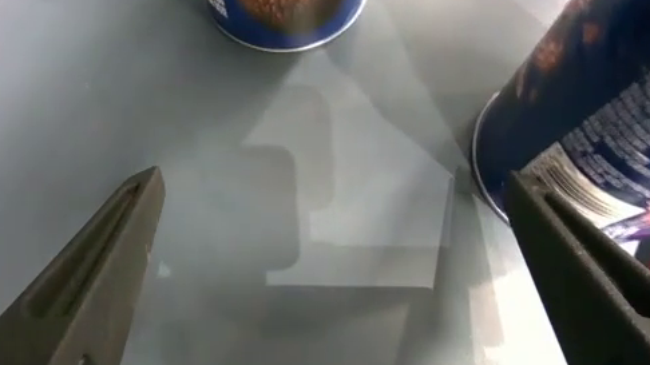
What distance is the spot at pixel 71,342 from the camera at, in inches? Roughly is fine. Reply in plain English.
Answer:
3 inches from the camera.
how far away is the spot at pixel 170,27 from the camera in this shot
(in inches) Roughly is fine. Reply in plain English.
Answer:
Maybe 7 inches.
Order the spot at pixel 178,18 and the spot at pixel 645,338 by distance to the camera: which is closest? Reply in plain English.
Answer:
the spot at pixel 645,338
Estimate the distance from the camera to the spot at pixel 385,68. (in inches) Roughly is fine. Reply in plain English.
Answer:
6 inches, roughly.
What's the camera's distance to the spot at pixel 90,187, in inches? Roughly is fine. Reply in plain English.
Answer:
It's about 6 inches away.
how far is it the spot at pixel 71,342 to the spot at pixel 178,18
(in inches) Roughly is fine. Reply in plain English.
Answer:
~6 inches
If I drew a straight line from the spot at pixel 645,338 to the spot at pixel 385,68, how long would it be, in inches? Roughly is fine. Reply in plain English.
Answer:
About 5 inches, straight-line.
